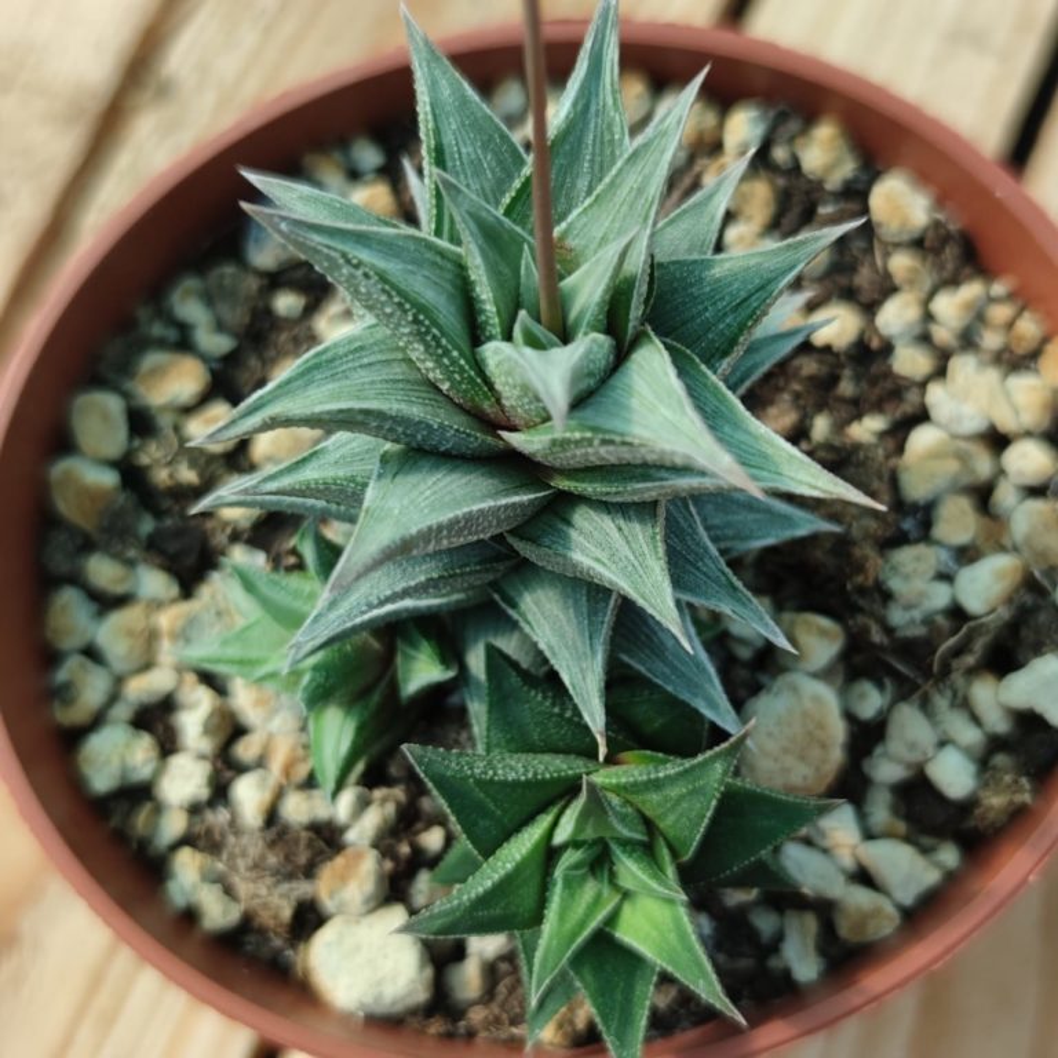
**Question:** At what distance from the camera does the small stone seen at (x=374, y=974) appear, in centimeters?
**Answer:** 19.5 cm.

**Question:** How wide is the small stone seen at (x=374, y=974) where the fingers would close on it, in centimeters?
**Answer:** 1.1 cm.

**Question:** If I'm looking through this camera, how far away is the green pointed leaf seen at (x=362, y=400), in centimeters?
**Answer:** 15.0 cm.

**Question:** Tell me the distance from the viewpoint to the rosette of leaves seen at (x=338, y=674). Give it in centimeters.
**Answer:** 18.9 cm.

